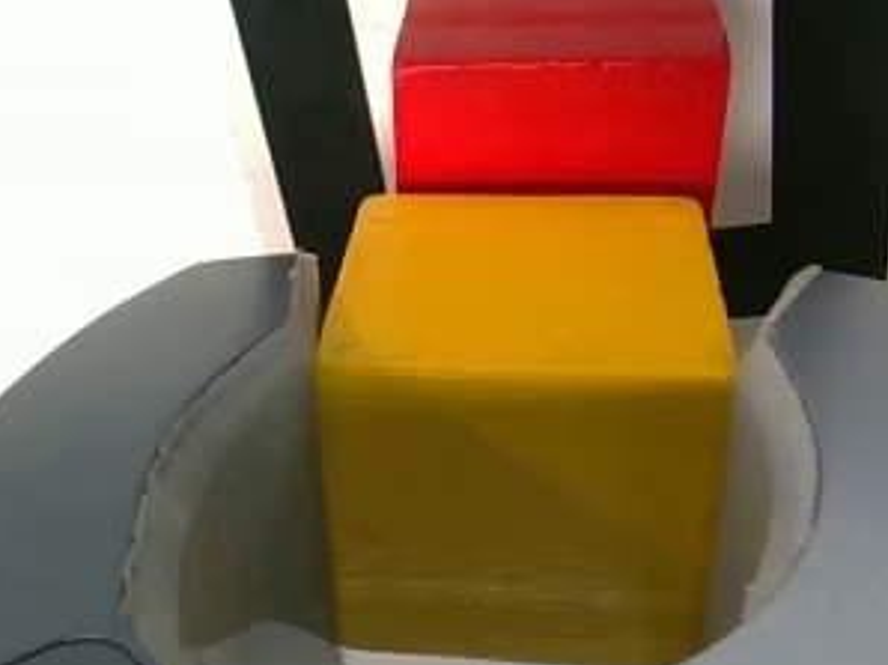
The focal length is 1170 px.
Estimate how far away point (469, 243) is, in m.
0.129
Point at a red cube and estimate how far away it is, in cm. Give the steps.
Position in the image: (564, 76)
Edges: (396, 59), (728, 85)
Apparent span = √((728 − 396)² + (85 − 59)²) = 333 px
Real span ≈ 3.9 cm
Depth = focal length × real span / apparent span = 1170 × 3.9 / 333 = 13.7 cm
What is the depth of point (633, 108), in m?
0.139
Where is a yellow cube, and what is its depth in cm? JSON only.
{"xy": [528, 421], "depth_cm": 11.0}
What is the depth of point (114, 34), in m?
0.186
